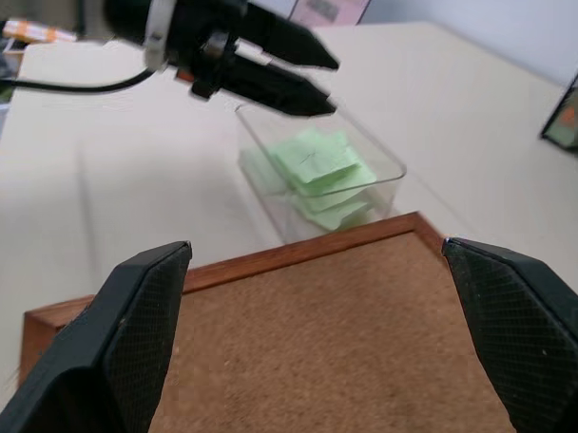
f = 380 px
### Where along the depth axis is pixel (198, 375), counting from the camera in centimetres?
19.9 cm.

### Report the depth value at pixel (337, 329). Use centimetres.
22.9 cm.

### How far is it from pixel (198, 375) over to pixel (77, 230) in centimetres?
15.8 cm.

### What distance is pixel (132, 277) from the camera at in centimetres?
7.2 cm.

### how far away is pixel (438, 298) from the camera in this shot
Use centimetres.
25.4 cm.

